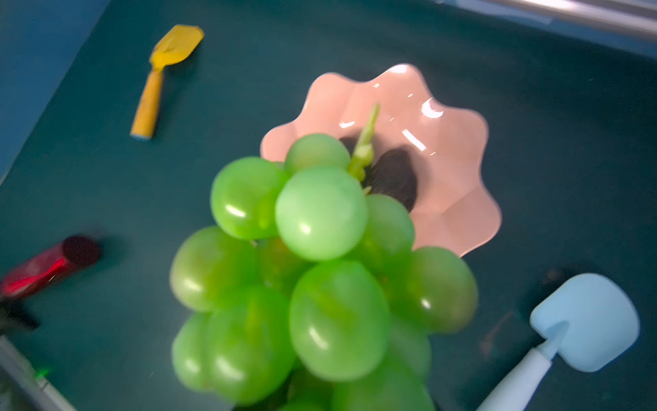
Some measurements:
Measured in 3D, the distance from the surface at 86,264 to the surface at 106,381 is 154 mm.
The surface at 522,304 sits 260 mm from the camera.
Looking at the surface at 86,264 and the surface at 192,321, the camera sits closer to the surface at 192,321.
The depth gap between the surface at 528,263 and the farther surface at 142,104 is 92 mm.
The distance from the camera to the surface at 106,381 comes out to 321 mm.
